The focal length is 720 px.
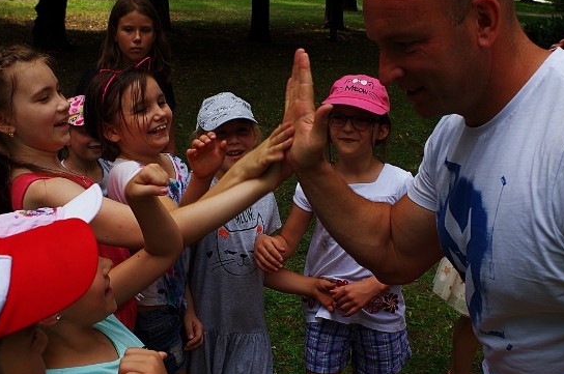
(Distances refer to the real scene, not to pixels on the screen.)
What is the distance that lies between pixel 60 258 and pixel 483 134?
1.17 m

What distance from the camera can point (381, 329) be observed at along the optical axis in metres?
3.50

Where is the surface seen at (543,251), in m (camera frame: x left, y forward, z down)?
(-0.65, 1.78, 0.16)

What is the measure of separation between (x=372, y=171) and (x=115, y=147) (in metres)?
1.24

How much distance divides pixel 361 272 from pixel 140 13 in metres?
2.53

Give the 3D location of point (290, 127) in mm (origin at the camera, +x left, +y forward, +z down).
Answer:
(-33, 2732, -223)

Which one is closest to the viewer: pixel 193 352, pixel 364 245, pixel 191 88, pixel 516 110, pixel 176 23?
pixel 516 110

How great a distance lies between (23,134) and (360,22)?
22585 millimetres

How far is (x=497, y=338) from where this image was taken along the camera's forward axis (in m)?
2.04

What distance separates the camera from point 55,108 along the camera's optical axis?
9.64 feet

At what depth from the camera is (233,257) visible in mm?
3395

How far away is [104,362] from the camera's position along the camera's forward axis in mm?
2418

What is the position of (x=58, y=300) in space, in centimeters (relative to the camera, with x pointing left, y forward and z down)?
(48, 157, 25)

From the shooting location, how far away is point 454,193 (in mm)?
2114

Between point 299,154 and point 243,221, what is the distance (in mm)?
907

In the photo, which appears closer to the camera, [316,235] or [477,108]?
[477,108]

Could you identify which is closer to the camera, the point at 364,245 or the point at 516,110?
the point at 516,110

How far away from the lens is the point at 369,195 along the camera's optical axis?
3.47 meters

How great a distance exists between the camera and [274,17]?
79.4ft

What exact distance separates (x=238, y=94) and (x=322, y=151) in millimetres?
9334

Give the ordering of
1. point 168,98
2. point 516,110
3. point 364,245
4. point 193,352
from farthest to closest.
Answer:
1. point 168,98
2. point 193,352
3. point 364,245
4. point 516,110

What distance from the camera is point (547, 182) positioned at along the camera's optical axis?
176cm

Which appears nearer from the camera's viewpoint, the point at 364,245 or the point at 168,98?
the point at 364,245
